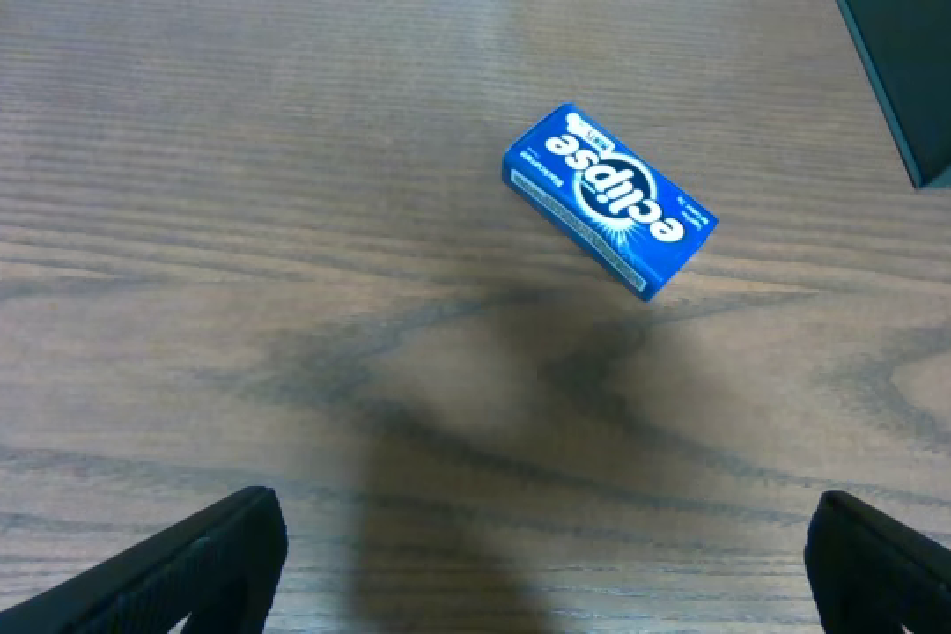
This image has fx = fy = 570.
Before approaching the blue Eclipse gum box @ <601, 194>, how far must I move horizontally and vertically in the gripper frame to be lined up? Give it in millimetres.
right 22 / up 21
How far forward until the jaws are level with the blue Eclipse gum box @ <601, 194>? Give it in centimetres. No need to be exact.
14
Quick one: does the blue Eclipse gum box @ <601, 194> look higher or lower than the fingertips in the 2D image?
higher
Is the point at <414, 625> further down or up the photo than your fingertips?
down
